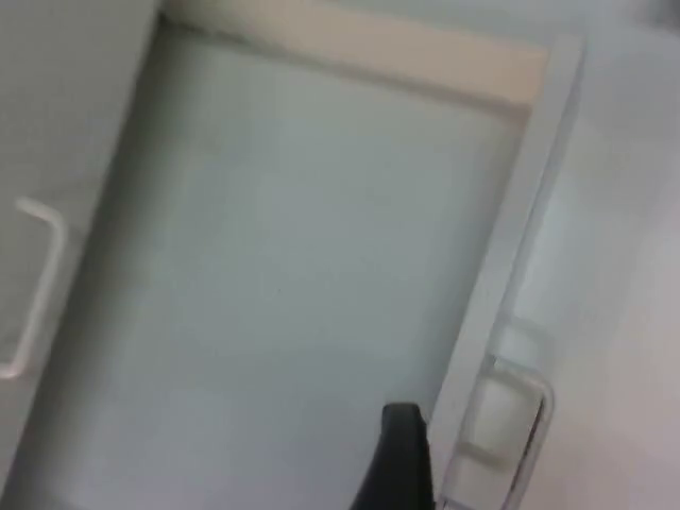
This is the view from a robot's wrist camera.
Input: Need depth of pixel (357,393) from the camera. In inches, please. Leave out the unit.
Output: 13.4
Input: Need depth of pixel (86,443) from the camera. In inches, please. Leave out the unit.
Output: 15.0
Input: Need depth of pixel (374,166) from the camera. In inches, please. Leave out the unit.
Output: 14.1
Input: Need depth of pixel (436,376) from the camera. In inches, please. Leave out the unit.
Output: 12.8
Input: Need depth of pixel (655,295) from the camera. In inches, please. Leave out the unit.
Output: 11.5
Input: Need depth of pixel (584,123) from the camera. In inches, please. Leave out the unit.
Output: 12.5
